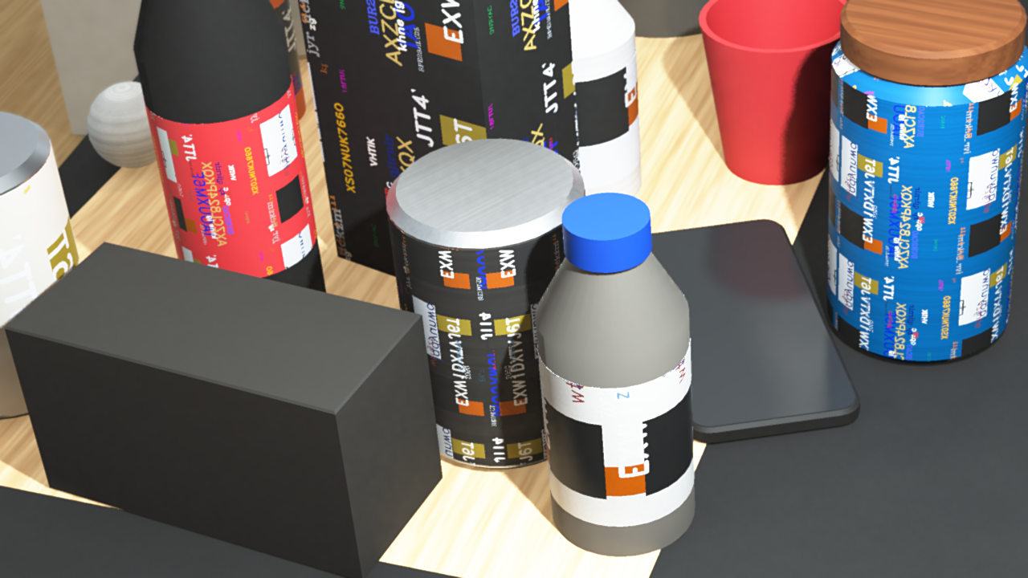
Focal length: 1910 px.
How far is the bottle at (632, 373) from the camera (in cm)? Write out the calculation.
Real span ≈ 5.3 cm
Edge pixels: (540, 378), (691, 371)
Span in the image = √((691 − 540)² + (378 − 371)²) = 151 px
Depth = focal length × real span ÷ span in the image = 1910 × 5.3 ÷ 151 = 67.0 cm
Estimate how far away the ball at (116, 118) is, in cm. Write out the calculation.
Real span ≈ 4.0 cm
Edge pixels: (110, 87), (126, 167)
Span in the image = √((126 − 110)² + (167 − 87)²) = 82 px
Depth = focal length × real span ÷ span in the image = 1910 × 4.0 ÷ 82 = 93.2 cm
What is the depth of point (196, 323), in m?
0.700
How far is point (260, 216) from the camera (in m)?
0.777
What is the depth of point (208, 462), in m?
0.696
